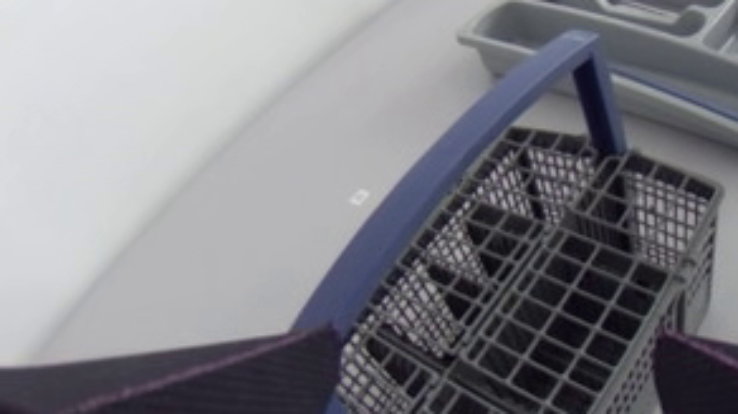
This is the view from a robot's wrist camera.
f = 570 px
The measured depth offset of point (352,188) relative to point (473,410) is 331 mm.
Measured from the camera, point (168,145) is 708 mm away.
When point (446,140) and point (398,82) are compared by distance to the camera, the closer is point (446,140).
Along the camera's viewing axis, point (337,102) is 705 mm out.
